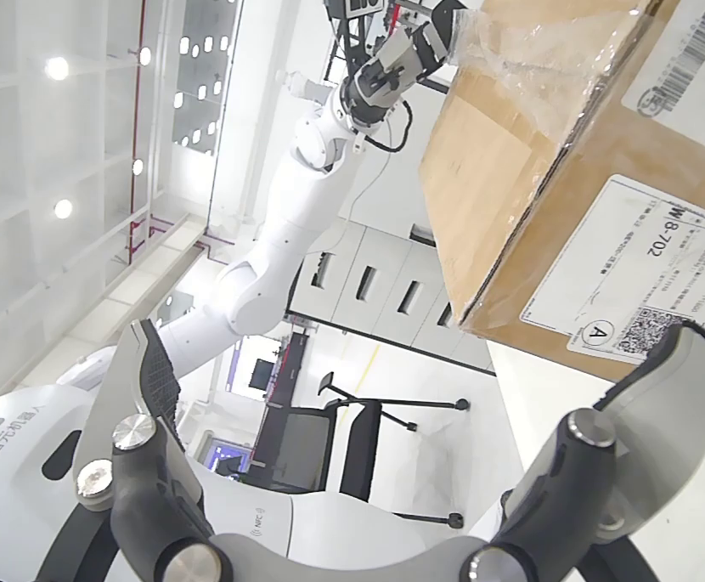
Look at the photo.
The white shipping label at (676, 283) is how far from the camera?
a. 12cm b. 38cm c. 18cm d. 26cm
c
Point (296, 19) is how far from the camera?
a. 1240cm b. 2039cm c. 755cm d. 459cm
d
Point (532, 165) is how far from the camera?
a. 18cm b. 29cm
a
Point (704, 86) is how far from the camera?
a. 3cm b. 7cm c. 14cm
c
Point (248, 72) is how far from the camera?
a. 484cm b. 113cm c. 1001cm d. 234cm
a
